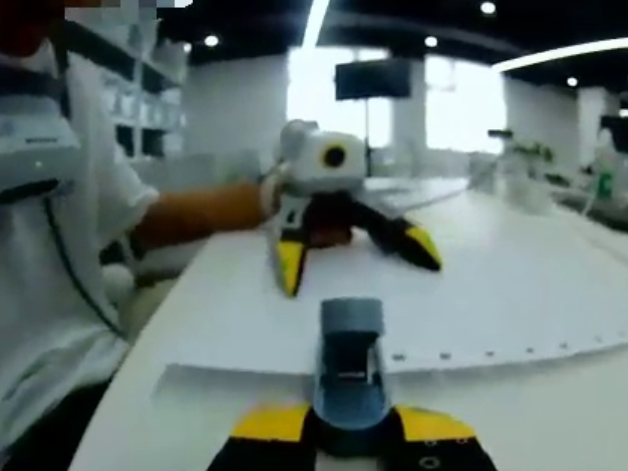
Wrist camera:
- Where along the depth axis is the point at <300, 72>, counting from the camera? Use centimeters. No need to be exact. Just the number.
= 441
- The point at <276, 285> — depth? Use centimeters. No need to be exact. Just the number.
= 26
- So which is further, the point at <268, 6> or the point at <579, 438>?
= point at <268, 6>
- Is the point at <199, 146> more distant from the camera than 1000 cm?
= no
